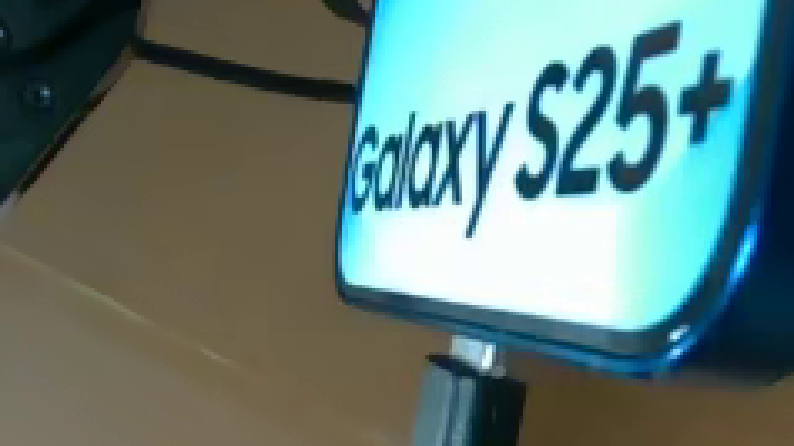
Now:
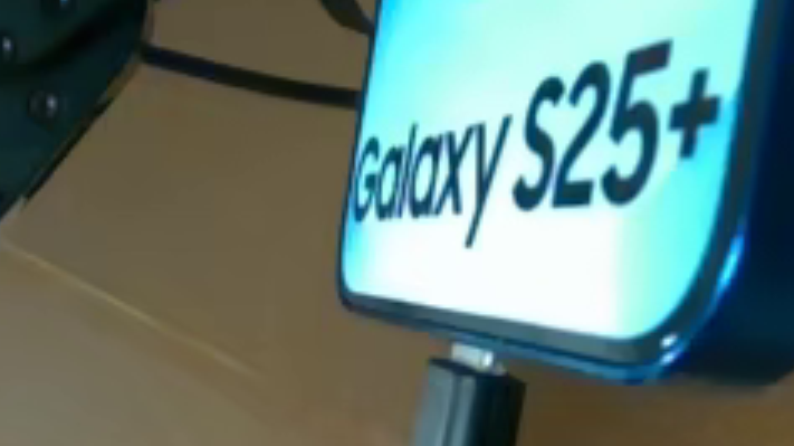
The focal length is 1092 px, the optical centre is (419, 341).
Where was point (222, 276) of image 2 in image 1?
[217, 275]
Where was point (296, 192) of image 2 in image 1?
[290, 191]
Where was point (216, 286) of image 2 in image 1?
[210, 285]
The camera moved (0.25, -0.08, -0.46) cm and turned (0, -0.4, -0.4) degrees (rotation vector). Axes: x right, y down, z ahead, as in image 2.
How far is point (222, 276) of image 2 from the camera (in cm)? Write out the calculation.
Match in image 1: (217, 275)
Lens distortion: small
Corrected for the turn = (217, 275) rotated by (0, 0.4, 0.4) degrees = (225, 274)
Disparity in x = 225 − 222 = 3 px, too small to triangulate
Estimated depth ≈ 85.1 cm
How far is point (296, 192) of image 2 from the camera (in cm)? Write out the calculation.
Match in image 1: (290, 191)
Lens distortion: small
Corrected for the turn = (290, 191) rotated by (0, 0.4, 0.4) degrees = (299, 190)
Disparity in x = 299 − 296 = 3 px, too small to triangulate
Estimated depth ≈ 86.5 cm
